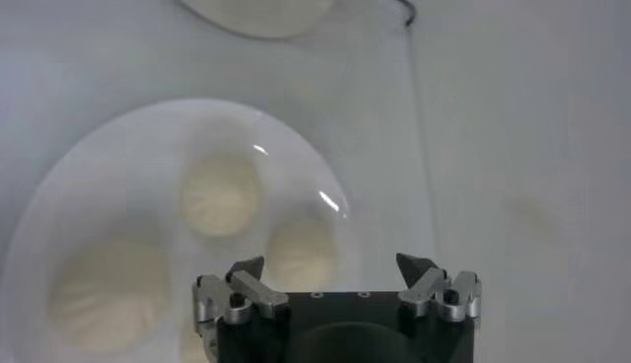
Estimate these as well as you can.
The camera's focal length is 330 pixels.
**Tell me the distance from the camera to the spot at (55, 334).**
approx. 235 mm

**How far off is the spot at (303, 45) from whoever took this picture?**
approx. 434 mm

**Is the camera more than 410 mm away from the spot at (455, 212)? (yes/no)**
yes

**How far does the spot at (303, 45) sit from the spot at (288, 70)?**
approx. 49 mm

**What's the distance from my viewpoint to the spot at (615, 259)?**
approx. 364 mm

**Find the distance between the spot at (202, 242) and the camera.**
approx. 313 mm

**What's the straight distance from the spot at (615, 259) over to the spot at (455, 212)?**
approx. 194 mm

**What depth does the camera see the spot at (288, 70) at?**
approx. 413 mm

